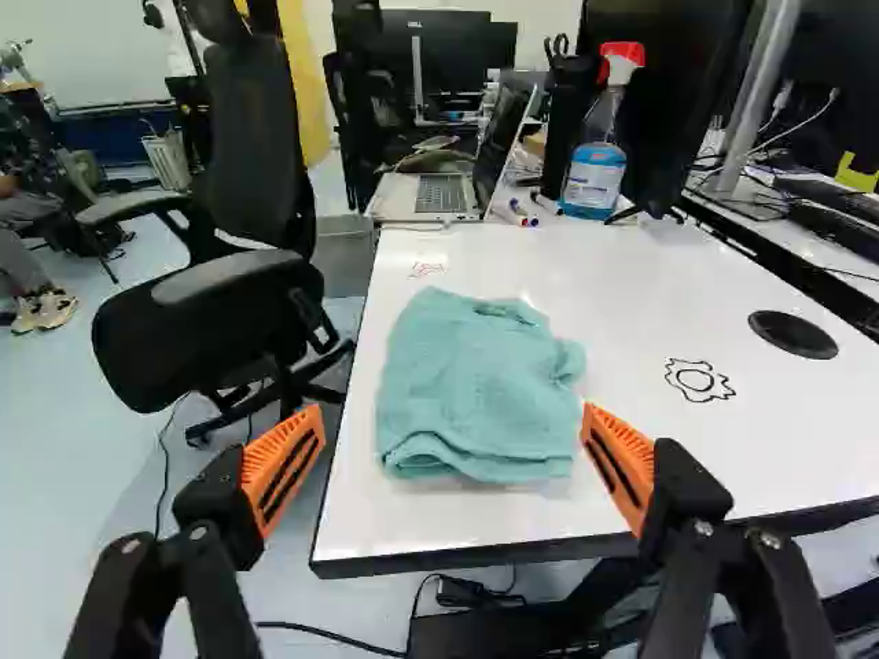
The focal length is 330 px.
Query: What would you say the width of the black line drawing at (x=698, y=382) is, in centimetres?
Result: Looks like 6.3 centimetres.
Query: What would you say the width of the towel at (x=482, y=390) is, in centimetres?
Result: Looks like 16.9 centimetres.
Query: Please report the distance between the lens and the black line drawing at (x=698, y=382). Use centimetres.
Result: Estimated at 31.4 centimetres.
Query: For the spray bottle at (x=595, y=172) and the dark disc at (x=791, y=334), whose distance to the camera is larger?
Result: It would be the spray bottle.
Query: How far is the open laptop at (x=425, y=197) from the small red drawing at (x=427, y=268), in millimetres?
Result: I'd say 298 millimetres.
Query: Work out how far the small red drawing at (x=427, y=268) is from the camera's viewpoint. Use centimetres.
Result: Around 47.8 centimetres.
